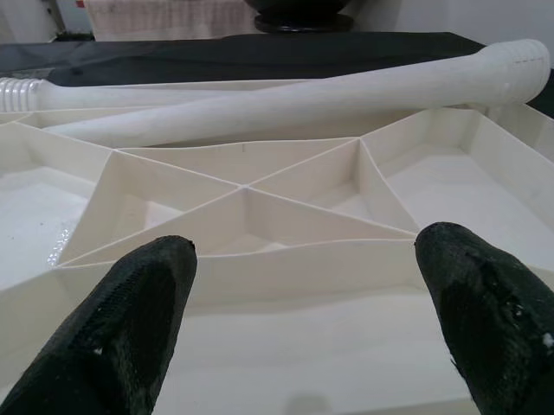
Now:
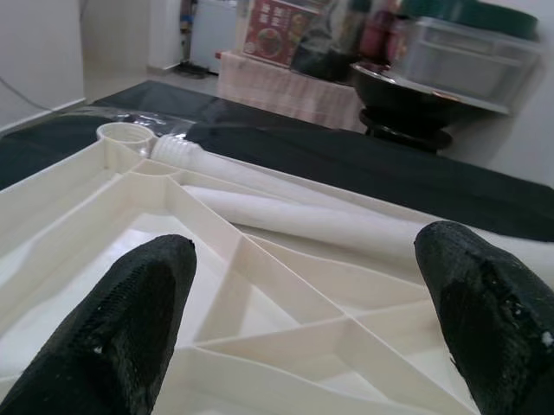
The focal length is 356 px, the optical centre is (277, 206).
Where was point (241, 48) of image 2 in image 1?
out of view
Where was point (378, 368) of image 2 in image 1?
[284, 224]
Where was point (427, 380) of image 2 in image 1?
[331, 215]
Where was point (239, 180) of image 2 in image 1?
[105, 103]
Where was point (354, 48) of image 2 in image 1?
out of view
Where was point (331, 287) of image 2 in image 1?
[230, 172]
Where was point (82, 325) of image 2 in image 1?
on the gripper
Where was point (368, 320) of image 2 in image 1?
[265, 184]
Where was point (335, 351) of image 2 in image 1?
[237, 225]
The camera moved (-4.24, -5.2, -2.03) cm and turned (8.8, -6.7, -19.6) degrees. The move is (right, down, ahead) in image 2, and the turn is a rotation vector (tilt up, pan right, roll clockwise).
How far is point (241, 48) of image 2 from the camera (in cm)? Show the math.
Match in image 1: out of view, so can't triangulate
Depth ≈ 117.2 cm
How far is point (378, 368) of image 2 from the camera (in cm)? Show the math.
Match in image 1: (284, 224)
Lens distortion: small
With the camera's turn undone = (284, 224) rotated by (-8.8, 6.7, 19.6) degrees = (310, 288)
Disparity in y = 288 - 368 = -80 px
Pixels from centre = 288 - 206 = 82 px
Depth = (focal length × move down - pixels from centre × move ahead) / disparity = (356 × (-5.2) - 82 × (-2.03)) / (-80) = (-1851.2 - (-166.46)) / (-80) = -1684.74 / (-80) = 21.1 cm
